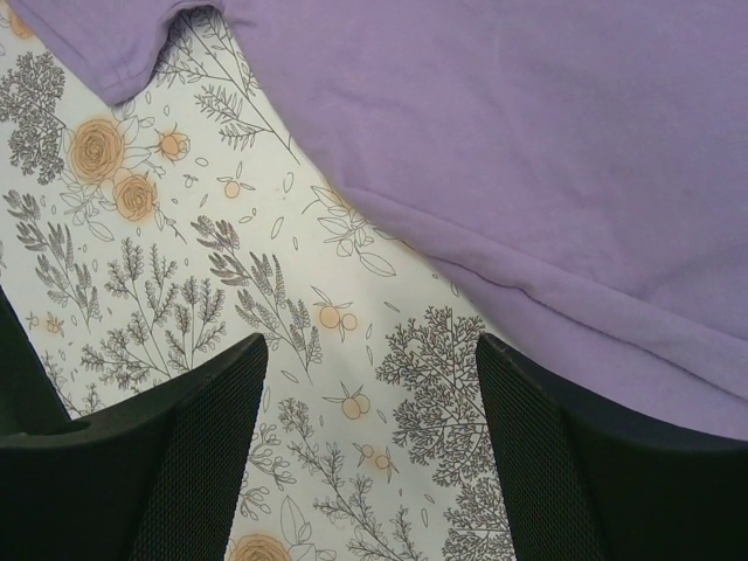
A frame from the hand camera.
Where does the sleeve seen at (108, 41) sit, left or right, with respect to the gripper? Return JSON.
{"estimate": "left"}
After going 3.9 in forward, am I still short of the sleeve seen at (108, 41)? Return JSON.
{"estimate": true}
